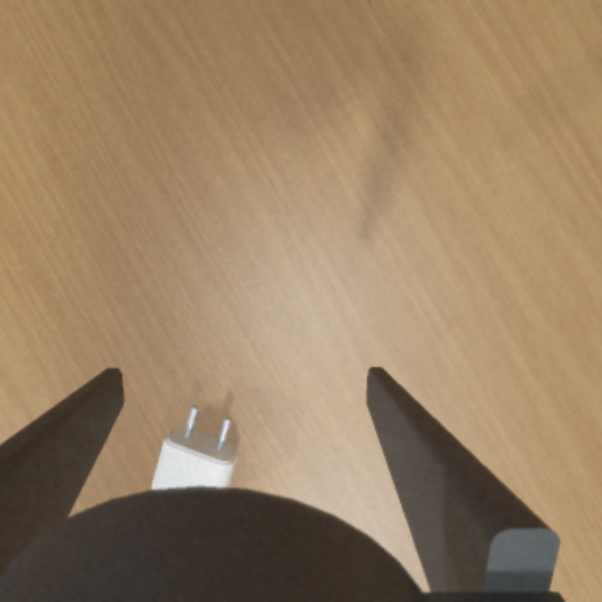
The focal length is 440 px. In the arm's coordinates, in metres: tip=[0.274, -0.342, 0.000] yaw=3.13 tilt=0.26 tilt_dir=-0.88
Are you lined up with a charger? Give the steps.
Charger: pixel (195, 456)
Spot straight below the gripper: (276, 346)
Offset right in the image ≈ -0.039 m
Offset up in the image ≈ -0.054 m
Image right, in the arm's axes = (cos(yaw), sin(yaw)) = (cos(3.13), sin(3.13)) = (-1.000, 0.012)
Image up, in the arm's axes = (-sin(yaw), cos(yaw)) = (-0.012, -1.000)
Move = offset right * image right + offset up * image up = -0.039 * (-1.000, 0.012) + (-0.054) * (-0.012, -1.000) = (0.040, 0.054) m
Goal = tip + move = (0.274, -0.342) + (0.040, 0.054) = (0.314, -0.288) m
Distance to move = sqrt(0.040^2 + 0.054^2) = 0.067 m
Lined up (within 0.02 m)? 0.067 >= 0.02, so no
